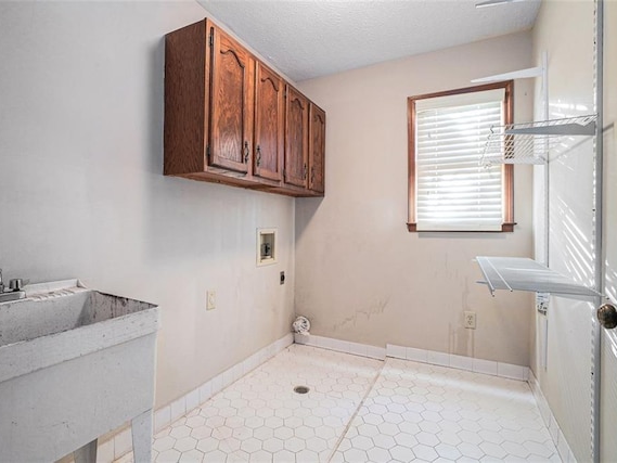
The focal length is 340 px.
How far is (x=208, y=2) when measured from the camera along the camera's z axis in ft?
6.54

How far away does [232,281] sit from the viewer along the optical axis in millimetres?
2284

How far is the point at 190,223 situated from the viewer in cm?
193

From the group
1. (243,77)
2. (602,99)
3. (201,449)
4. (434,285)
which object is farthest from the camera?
(434,285)

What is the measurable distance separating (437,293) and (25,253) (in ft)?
8.14

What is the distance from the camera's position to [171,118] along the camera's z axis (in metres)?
1.72

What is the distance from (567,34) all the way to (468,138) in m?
1.00

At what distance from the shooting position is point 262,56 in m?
2.62

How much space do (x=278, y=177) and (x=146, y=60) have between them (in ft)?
3.18

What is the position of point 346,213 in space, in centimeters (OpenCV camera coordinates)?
(32, -16, 288)

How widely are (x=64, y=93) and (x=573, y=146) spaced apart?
2.13 m

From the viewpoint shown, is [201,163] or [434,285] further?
[434,285]

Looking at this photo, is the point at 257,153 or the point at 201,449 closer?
the point at 201,449

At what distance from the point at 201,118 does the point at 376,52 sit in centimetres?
163

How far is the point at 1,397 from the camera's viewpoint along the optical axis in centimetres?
77

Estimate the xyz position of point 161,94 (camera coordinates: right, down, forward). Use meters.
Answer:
(-0.77, -0.72, 1.74)

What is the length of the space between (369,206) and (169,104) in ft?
5.54

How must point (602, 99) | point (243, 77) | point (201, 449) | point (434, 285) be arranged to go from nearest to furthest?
point (602, 99)
point (201, 449)
point (243, 77)
point (434, 285)

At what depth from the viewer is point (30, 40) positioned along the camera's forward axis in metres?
1.23

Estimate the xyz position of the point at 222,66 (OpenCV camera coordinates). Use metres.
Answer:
(-0.45, -0.85, 1.73)

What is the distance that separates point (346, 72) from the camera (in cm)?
288

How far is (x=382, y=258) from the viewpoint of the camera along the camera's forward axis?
2757mm

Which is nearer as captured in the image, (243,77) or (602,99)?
(602,99)
